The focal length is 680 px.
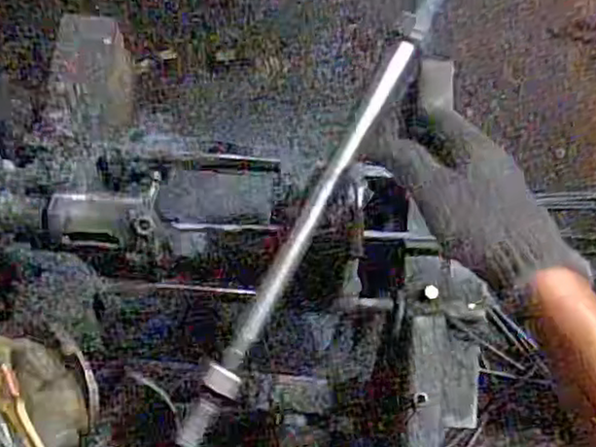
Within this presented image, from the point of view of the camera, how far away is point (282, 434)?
25.86 inches

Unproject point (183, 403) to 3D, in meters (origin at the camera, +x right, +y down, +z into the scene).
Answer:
(-0.113, 0.178, 0.669)

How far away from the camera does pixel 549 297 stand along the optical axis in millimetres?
395

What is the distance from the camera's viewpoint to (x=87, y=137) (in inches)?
27.94

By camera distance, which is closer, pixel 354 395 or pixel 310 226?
pixel 310 226

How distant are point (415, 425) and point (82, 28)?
1.701ft

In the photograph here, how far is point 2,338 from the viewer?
642 millimetres

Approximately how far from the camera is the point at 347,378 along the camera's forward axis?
671mm

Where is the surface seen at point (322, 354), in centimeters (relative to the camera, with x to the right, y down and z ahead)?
(2.5, 13.2, 68.2)

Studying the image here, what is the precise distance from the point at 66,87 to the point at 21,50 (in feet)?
0.175

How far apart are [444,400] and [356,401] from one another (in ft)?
0.282

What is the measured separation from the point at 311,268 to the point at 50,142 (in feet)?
0.959

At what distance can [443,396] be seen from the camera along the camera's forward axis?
0.657 metres

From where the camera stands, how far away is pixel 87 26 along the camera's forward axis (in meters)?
0.717

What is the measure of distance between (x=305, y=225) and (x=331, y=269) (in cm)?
20.8

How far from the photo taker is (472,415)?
674mm

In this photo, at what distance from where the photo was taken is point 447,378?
662mm

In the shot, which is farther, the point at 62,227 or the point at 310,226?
the point at 62,227

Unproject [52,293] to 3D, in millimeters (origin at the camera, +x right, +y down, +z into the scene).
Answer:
(-232, 67, 648)

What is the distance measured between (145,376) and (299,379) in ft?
0.500
